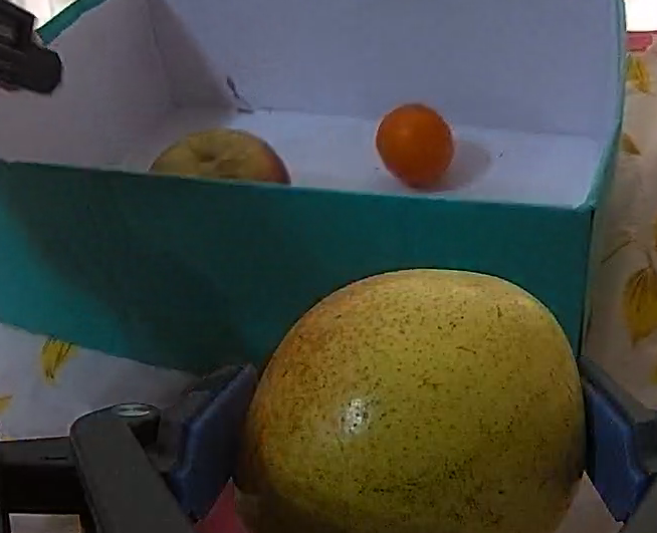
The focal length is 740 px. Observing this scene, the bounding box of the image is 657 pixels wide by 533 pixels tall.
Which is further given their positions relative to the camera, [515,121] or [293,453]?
[515,121]

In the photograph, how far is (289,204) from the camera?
0.737 feet

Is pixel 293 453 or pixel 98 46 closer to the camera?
pixel 293 453

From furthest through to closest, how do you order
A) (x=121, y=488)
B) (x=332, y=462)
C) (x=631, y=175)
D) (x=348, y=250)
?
(x=631, y=175), (x=348, y=250), (x=332, y=462), (x=121, y=488)

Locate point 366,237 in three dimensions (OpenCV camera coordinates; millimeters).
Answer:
(11, -9, 224)

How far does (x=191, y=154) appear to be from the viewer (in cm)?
34.1

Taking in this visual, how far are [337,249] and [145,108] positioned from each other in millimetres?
274

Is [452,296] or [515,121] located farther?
[515,121]

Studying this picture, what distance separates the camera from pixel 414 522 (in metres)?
0.097

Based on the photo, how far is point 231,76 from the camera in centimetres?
45.8

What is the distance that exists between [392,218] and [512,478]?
125 millimetres

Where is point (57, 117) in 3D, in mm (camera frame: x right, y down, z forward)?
(-149, -78, 385)

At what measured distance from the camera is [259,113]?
1.530ft

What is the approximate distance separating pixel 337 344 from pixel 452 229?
0.111 m

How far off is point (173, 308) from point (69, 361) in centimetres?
8.2

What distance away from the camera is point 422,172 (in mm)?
376

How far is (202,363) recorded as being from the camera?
12.13 inches

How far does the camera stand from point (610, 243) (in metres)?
0.334

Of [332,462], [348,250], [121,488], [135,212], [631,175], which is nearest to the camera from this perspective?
[121,488]

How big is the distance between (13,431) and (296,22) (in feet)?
0.880

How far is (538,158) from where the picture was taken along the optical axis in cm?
39.0

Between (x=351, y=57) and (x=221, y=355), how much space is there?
20.4cm

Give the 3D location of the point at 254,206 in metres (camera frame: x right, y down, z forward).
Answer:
(-0.023, -0.018, 0.230)
